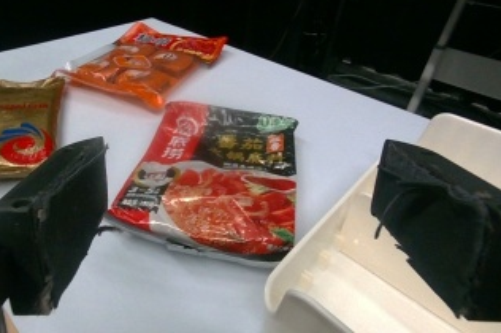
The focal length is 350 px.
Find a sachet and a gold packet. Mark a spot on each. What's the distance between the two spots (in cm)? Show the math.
Sachet: pixel (219, 183), depth: about 28.4 cm
Gold packet: pixel (10, 135), depth: about 33.2 cm
Gap across the image: about 20.4 cm
Depth gap = 33.2 - 28.4 = 4.8 cm
Distance = sqrt(gap across the image^2 + depth gap^2) = sqrt(20.4^2 + 4.8^2) = 21.0 cm
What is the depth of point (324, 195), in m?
0.330
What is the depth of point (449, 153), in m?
0.287
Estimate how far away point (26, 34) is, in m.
1.168
